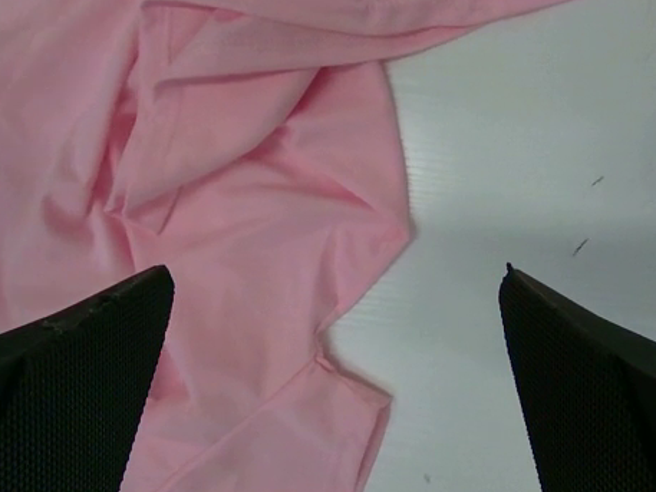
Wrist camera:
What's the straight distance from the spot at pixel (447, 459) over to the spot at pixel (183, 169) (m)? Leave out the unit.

0.225

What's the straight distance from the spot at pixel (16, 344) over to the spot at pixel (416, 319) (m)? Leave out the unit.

0.251

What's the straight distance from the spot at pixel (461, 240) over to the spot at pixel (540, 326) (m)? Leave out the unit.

0.198

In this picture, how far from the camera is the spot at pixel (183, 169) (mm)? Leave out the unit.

322

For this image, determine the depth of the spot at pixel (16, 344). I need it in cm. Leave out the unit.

9.6

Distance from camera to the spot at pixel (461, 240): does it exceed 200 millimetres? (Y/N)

Y

